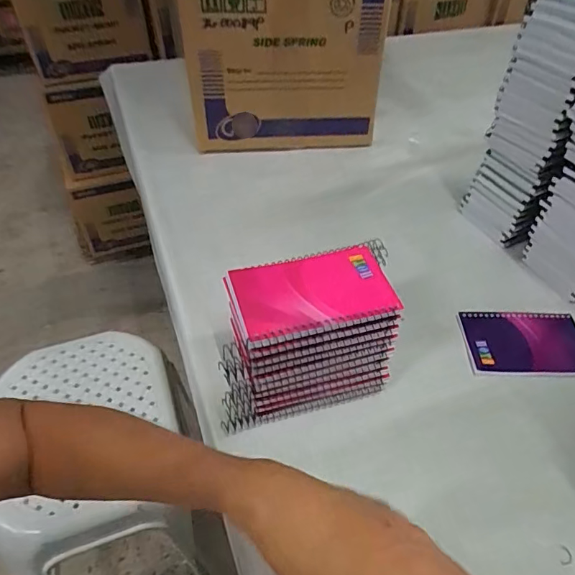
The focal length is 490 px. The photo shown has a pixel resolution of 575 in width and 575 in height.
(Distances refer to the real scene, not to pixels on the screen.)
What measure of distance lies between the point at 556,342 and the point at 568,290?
88 mm

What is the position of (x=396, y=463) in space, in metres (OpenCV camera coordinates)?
(0.096, 0.155, 0.422)

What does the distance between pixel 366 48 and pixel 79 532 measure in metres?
0.79

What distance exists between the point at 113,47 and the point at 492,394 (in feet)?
4.72

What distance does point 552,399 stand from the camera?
46.8 cm

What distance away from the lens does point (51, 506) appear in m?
0.64

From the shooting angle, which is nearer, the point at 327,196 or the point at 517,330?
the point at 517,330

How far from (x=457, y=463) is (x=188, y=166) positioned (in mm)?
561

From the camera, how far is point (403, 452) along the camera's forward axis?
0.43 meters

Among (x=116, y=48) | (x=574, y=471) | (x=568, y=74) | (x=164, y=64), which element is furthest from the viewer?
(x=116, y=48)

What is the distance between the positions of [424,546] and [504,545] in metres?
0.18

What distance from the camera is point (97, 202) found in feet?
5.56

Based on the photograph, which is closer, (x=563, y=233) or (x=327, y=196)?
(x=563, y=233)

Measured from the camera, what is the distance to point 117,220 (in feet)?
5.62

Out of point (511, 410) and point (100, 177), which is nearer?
point (511, 410)

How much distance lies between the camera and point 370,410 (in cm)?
45.4

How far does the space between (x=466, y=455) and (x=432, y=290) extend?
0.740ft

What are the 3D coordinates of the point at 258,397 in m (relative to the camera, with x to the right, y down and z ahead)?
(-0.025, 0.096, 0.423)

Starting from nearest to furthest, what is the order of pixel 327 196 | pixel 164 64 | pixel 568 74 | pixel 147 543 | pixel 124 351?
pixel 568 74, pixel 327 196, pixel 124 351, pixel 164 64, pixel 147 543

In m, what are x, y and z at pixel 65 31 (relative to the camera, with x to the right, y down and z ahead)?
(-0.679, -0.784, 1.551)

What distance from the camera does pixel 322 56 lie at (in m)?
0.72

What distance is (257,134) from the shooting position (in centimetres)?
76.6

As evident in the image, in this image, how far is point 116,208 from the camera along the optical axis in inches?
66.69
